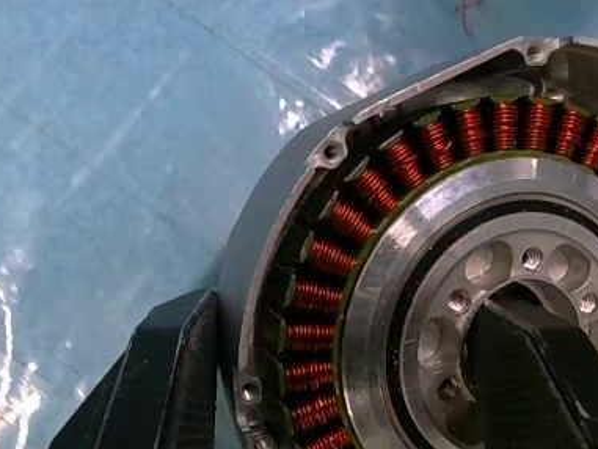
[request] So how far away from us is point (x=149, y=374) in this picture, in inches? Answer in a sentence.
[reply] In camera coordinates, point (x=149, y=374) has a depth of 2.8 inches.
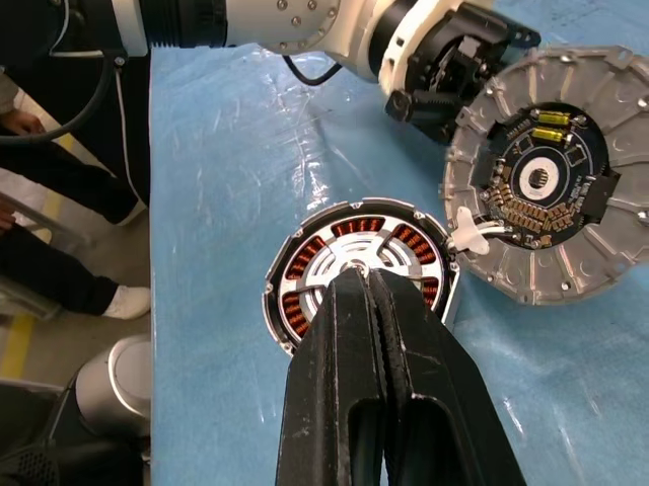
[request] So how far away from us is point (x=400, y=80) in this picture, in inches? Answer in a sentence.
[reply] In camera coordinates, point (x=400, y=80) has a depth of 7.7 inches.
